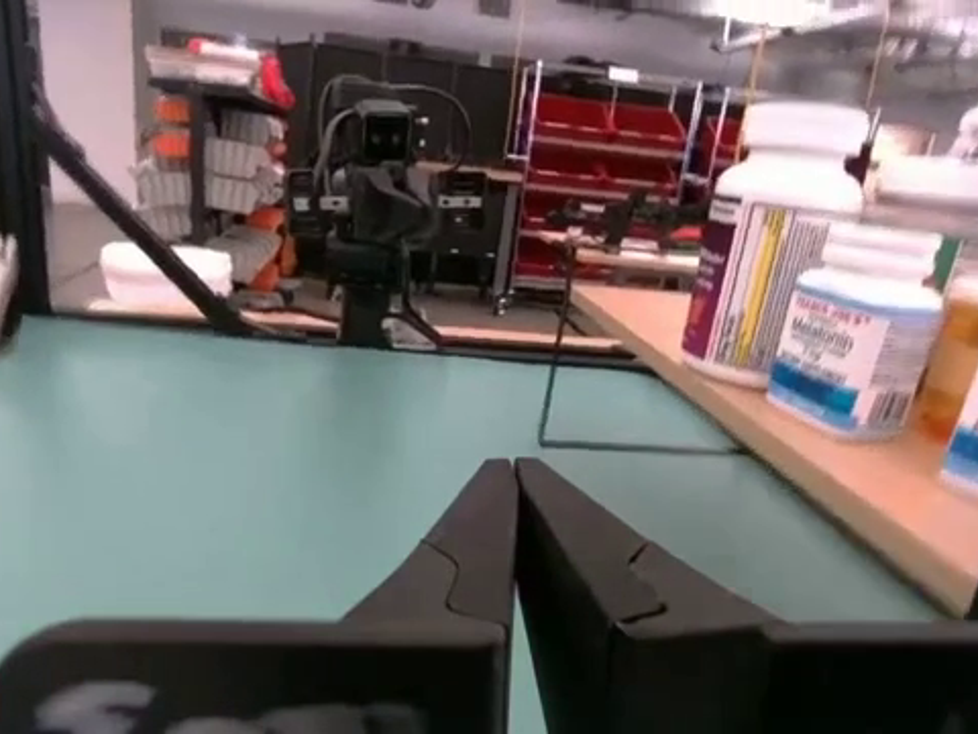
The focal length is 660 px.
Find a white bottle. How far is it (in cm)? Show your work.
Location: (860, 329)
Endpoints: (832, 433), (888, 228)
Size in pixels = √((888 − 832)² + (433 − 228)²) = 213 px
Actual size ≈ 8.2 cm
Distance from the camera = focal length × actual size ÷ size in pixels = 660 × 8.2 ÷ 213 = 25.4 cm
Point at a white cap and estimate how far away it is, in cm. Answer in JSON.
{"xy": [801, 125], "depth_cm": 28.9}
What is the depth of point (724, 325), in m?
0.314
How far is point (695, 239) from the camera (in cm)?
270.3
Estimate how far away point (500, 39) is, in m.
4.485
